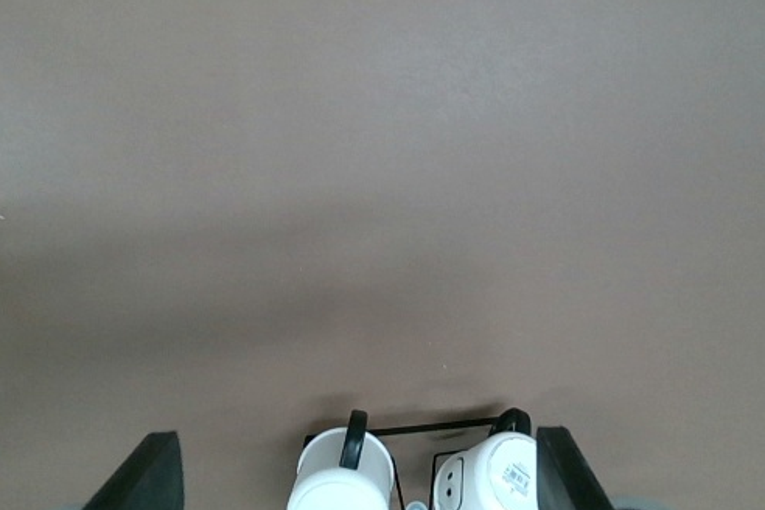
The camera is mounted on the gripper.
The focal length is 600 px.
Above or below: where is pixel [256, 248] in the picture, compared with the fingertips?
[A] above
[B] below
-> [A] above
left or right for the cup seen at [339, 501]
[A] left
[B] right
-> [A] left
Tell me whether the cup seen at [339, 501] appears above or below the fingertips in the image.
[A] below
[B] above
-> [A] below
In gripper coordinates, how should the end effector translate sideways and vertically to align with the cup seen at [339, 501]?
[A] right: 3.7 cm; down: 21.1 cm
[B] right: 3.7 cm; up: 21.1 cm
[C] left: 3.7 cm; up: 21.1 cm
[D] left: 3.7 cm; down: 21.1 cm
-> [D] left: 3.7 cm; down: 21.1 cm
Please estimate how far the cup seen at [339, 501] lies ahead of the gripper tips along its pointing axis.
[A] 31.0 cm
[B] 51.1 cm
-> [A] 31.0 cm
